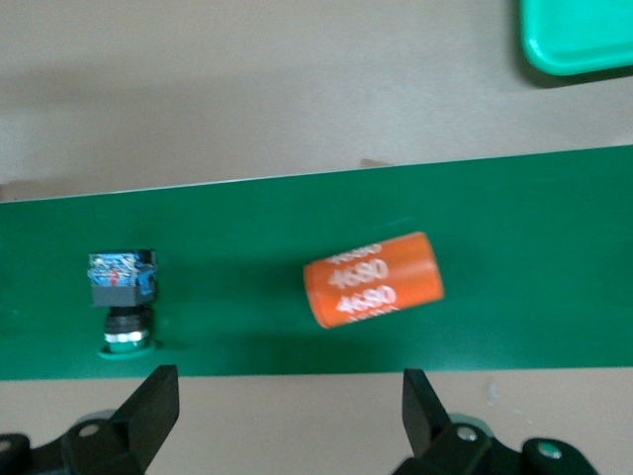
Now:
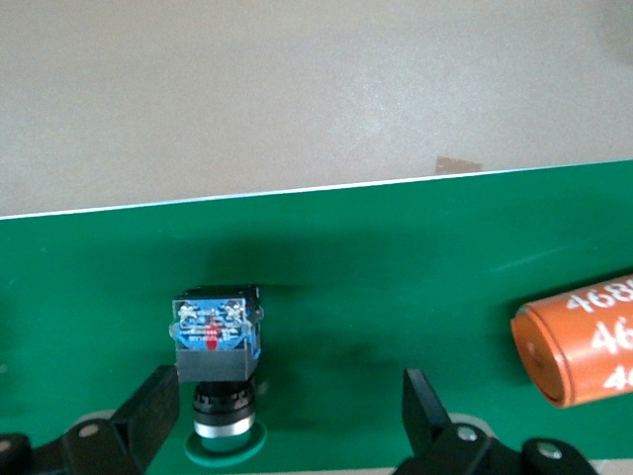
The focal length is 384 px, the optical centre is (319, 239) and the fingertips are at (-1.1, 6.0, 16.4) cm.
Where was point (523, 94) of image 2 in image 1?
[423, 112]
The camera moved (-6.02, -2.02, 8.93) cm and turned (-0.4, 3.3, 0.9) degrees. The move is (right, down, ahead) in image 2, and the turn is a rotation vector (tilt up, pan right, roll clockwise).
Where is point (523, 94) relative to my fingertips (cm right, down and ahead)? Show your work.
In image 1: (423, 112)
Lens distortion: small
With the camera's turn undone = (423, 112) rotated by (0.4, -3.3, -0.9) degrees = (398, 109)
Disparity in x = 398 − 523 = -125 px
Pixels from centre = 398 − 319 = 79 px
Depth = (focal length × move right − pixels from centre × move ahead) ÷ disparity = (384 × (-6.02) − 79 × 8.93) ÷ (-125) = (-2311.68 − 705.47) ÷ (-125) = -3017.15 ÷ (-125) = 24.1 cm
Right of the camera ≈ 12.9 cm
Down from the camera ≈ -9.2 cm
From the fingertips = (right, down, depth) − fingertips = (12.9, -9.2, 24.1) − (-1.1, 6.0, 16.4) = (14.0, -15.2, 7.7) cm
Between the fingers? no
